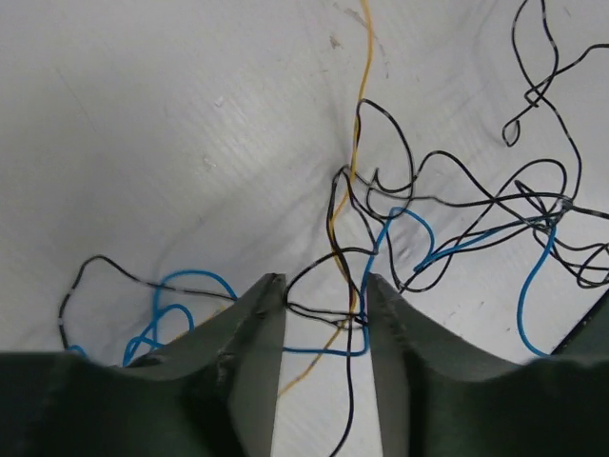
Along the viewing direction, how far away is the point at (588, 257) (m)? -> 0.248 meters.
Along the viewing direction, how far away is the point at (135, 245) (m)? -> 0.167 meters.
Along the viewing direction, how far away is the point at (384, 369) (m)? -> 0.101 meters.
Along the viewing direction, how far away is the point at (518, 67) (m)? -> 0.209 meters.
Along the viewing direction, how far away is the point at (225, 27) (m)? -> 0.164 meters.
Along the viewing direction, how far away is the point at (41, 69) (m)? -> 0.148 meters.
